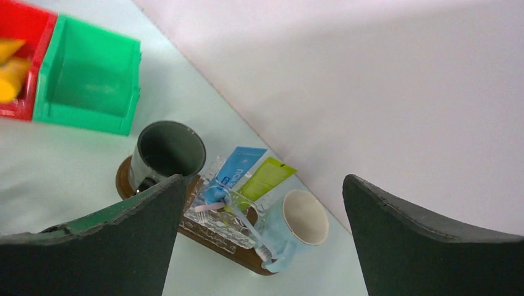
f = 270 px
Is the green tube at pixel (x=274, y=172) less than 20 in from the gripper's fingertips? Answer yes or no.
yes
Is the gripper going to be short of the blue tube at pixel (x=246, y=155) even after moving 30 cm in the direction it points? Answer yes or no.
no
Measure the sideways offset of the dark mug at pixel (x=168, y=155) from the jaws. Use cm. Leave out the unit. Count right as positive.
-14.7
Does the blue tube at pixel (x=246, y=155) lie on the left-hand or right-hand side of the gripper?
left
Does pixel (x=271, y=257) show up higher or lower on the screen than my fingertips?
lower
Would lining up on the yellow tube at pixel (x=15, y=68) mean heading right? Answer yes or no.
no
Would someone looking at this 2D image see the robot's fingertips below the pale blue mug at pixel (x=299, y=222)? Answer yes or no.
no
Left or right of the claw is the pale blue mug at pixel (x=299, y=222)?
right
